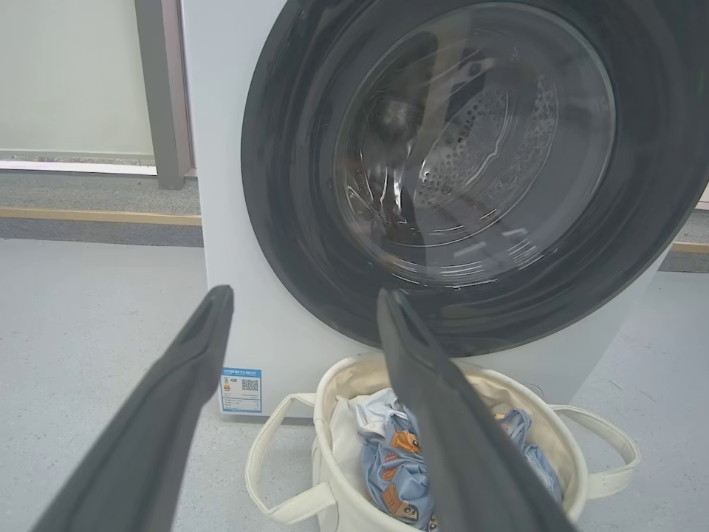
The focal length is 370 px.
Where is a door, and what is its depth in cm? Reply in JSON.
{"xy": [288, 185], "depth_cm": 39.5}
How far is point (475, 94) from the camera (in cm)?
39.3
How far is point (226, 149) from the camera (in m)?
0.396
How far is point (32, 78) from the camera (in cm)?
123.9
